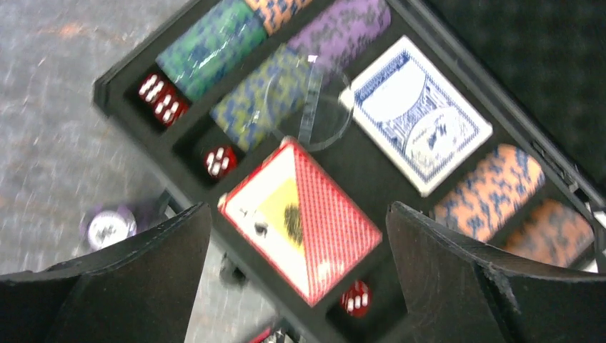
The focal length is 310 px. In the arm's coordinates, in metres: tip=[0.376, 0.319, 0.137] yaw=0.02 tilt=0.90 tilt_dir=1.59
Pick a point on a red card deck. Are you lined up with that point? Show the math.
Red card deck: at (295, 216)
Where the gripper would land if lowered vertically: (299, 199)
Gap right in the picture ≈ -0.002 m
Gap up in the picture ≈ -0.012 m
Picture right, in the arm's axes = (cos(yaw), sin(yaw)) = (cos(0.02), sin(0.02)) = (1.000, 0.020)
Picture up, in the arm's axes = (-sin(yaw), cos(yaw)) = (-0.020, 1.000)
Move = gap right · picture right + gap up · picture up = -0.002 · (1.000, 0.020) + (-0.012) · (-0.020, 1.000) = (-0.002, -0.012) m
Target = tip + move = (0.376, 0.319) + (-0.002, -0.012) = (0.374, 0.307) m
Length of the move = √((-0.002)² + (-0.012)²) = 0.012 m
Lined up (within 0.02 m)? 0.012 < 0.02, so yes
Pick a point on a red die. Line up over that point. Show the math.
Red die: at (219, 158)
Where the gripper would land if lowered vertically: (299, 199)
Gap right in the picture ≈ -0.055 m
Gap up in the picture ≈ 0.027 m
Picture right, in the arm's axes = (cos(yaw), sin(yaw)) = (cos(0.02), sin(0.02)) = (1.000, 0.020)
Picture up, in the arm's axes = (-sin(yaw), cos(yaw)) = (-0.020, 1.000)
Move = gap right · picture right + gap up · picture up = -0.055 · (1.000, 0.020) + 0.027 · (-0.020, 1.000) = (-0.056, 0.026) m
Target = tip + move = (0.376, 0.319) + (-0.056, 0.026) = (0.320, 0.345) m
Length of the move = √((-0.056)² + 0.026²) = 0.062 m
Lined up before the move (within 0.02 m)? 0.062 ≥ 0.02, so no
